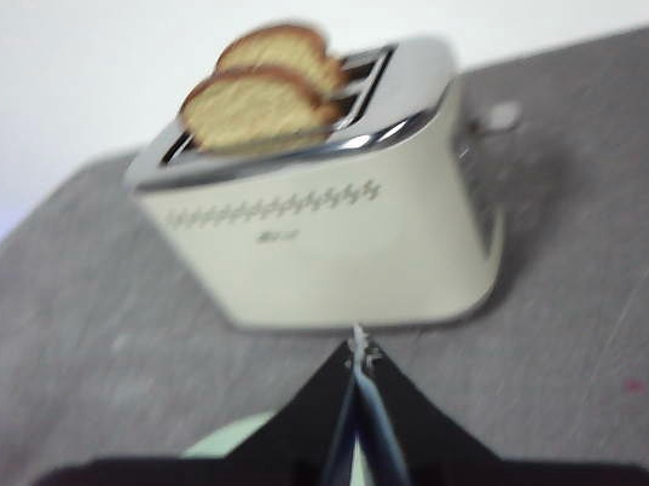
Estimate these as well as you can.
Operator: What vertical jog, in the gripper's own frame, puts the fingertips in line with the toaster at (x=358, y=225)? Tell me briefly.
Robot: Move 4 cm down.
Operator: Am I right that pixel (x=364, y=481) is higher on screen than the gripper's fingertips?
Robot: No.
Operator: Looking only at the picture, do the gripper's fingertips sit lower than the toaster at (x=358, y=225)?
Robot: Yes.
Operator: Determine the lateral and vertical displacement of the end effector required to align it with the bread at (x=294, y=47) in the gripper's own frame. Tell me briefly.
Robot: About 5 cm left and 7 cm up.
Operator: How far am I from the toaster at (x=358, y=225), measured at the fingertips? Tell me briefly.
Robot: The gap is 22 cm.
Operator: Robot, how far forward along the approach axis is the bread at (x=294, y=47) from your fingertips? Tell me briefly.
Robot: 30 cm from the fingertips.
